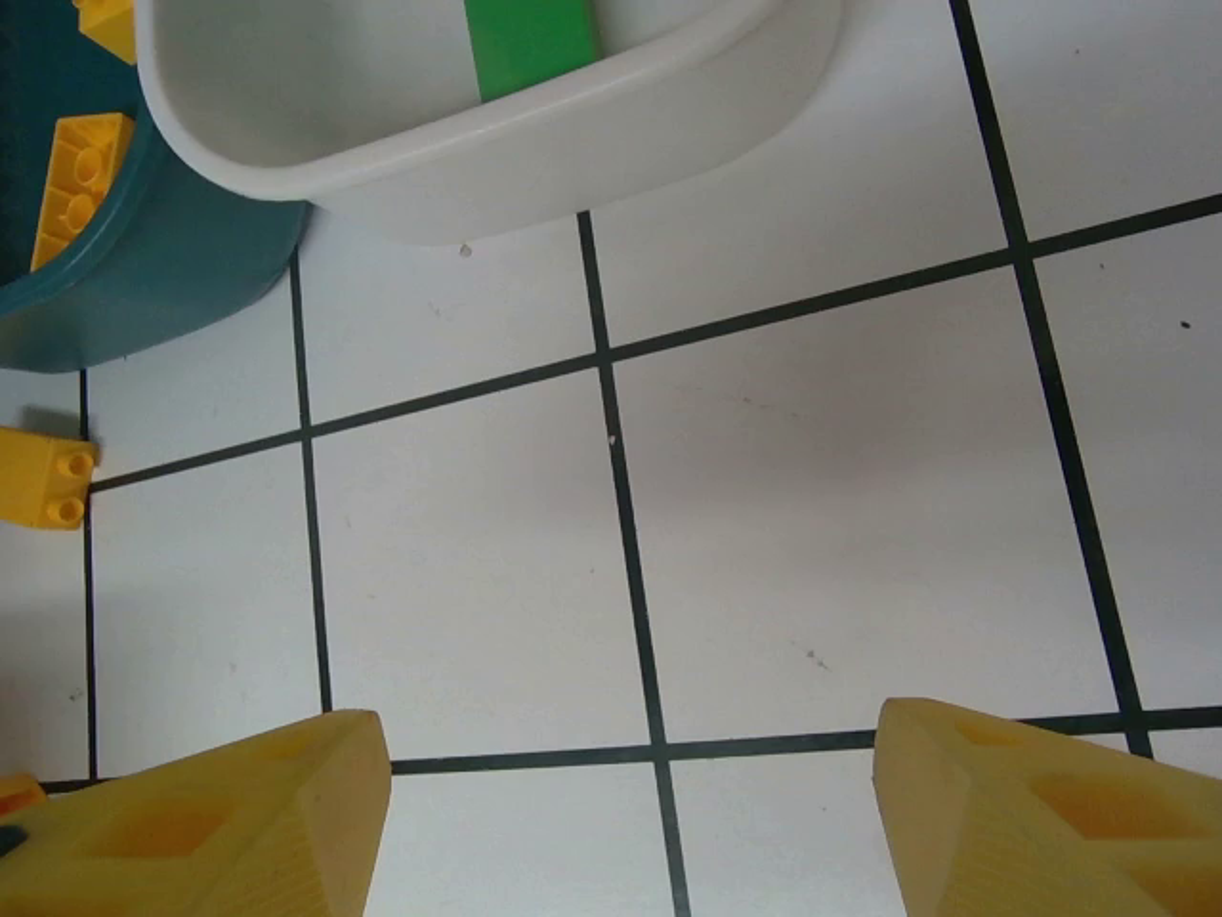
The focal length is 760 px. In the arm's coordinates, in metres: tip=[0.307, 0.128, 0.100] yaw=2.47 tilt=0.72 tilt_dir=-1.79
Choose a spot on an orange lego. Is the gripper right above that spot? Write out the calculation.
Orange lego: at (90, 142)
Spot straight below the gripper: (765, 673)
Error right in the picture: about -0.210 m
Error up in the picture: about 0.173 m
Picture right, in the arm's axes = (cos(yaw), sin(yaw)) = (cos(2.47), sin(2.47)) = (-0.783, 0.622)
Picture up, in the arm's axes = (-sin(yaw), cos(yaw)) = (-0.622, -0.783)
Move = error right * picture right + error up * picture up = -0.210 * (-0.783, 0.622) + 0.173 * (-0.622, -0.783) = (0.057, -0.266) m
Target = tip + move = (0.307, 0.128) + (0.057, -0.266) = (0.364, -0.138) m
Distance to move = sqrt(0.057^2 + (-0.266)^2) = 0.272 m
Lined up (within 0.02 m)? 0.272 >= 0.02, so no
